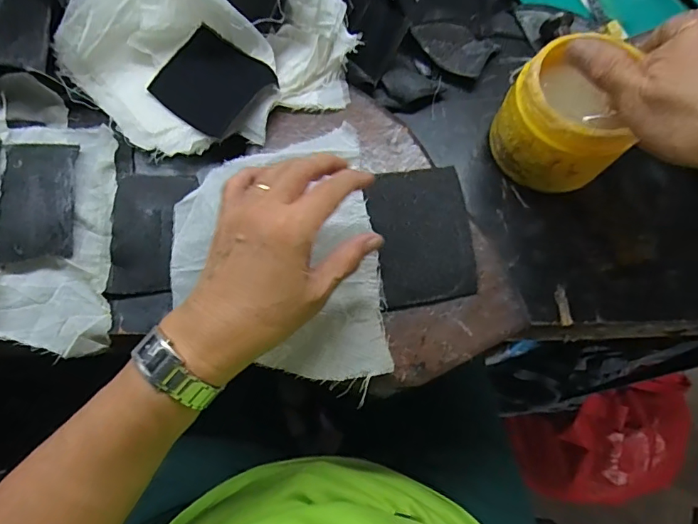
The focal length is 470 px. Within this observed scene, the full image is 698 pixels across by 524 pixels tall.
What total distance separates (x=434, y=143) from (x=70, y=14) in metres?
0.33

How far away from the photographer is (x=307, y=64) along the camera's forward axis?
1.303 ft

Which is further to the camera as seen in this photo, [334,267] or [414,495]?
[414,495]

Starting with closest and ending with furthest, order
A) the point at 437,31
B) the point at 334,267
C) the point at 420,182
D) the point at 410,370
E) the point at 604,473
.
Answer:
the point at 334,267 < the point at 410,370 < the point at 420,182 < the point at 437,31 < the point at 604,473

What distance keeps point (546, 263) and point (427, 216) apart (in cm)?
10.4

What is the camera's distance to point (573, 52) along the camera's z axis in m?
0.31

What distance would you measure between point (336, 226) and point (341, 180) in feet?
0.25

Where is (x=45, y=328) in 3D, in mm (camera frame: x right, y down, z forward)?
(-243, 53, 353)

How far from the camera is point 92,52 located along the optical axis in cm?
38.8

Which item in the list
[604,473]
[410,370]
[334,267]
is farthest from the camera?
[604,473]

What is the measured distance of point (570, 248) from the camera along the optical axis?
1.316 ft

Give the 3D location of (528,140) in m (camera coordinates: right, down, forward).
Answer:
(0.132, -0.091, 0.370)

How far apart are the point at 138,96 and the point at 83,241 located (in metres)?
0.14

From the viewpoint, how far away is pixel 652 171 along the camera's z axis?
43.3 centimetres

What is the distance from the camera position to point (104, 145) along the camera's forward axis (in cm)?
39.2

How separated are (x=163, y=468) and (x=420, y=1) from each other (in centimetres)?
48.2

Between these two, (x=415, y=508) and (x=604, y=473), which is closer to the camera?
(x=415, y=508)

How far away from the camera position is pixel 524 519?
1.626 ft

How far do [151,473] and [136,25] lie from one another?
0.36 m

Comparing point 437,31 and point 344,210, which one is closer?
point 344,210

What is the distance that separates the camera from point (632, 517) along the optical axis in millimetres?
1012

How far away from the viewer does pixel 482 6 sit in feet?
1.49

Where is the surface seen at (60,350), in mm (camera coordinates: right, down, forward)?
(-226, 69, 347)
